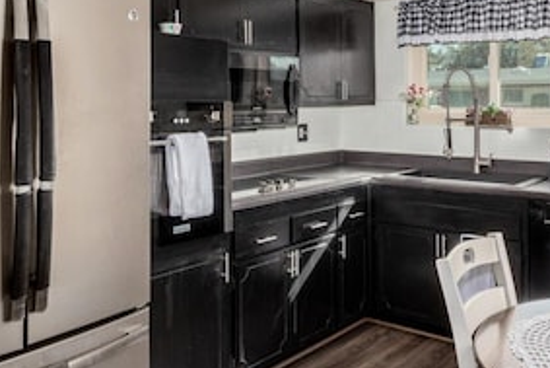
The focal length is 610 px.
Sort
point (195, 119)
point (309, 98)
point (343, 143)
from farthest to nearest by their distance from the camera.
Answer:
1. point (343, 143)
2. point (309, 98)
3. point (195, 119)

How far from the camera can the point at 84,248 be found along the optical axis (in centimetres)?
191

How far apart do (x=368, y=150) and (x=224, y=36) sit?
184cm

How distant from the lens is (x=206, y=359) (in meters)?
2.91

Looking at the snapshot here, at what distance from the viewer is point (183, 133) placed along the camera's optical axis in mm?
2630

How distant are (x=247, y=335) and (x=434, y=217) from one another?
133 centimetres

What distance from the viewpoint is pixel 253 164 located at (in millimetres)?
4010

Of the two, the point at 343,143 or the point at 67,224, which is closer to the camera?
the point at 67,224

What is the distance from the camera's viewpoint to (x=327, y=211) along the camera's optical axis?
3.62m

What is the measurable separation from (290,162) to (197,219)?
1653 mm

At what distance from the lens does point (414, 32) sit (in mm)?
4251

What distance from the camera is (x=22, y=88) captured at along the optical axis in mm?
1651

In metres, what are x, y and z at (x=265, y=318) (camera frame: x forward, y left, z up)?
(3.24, 0.05, -0.67)

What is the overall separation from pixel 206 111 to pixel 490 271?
134 cm

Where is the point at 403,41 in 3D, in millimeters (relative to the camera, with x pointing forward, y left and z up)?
(4316, -916, 1021)

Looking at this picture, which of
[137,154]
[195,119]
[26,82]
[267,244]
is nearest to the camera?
[26,82]

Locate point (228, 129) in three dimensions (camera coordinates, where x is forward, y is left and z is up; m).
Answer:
(2.84, 0.22, 0.26)

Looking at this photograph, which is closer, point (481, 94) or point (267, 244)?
point (267, 244)

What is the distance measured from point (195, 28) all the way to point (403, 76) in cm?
194

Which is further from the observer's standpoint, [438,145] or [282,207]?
[438,145]

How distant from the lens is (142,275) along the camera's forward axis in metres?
2.13

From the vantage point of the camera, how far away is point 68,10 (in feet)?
5.85

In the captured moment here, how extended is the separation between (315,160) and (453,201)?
121cm
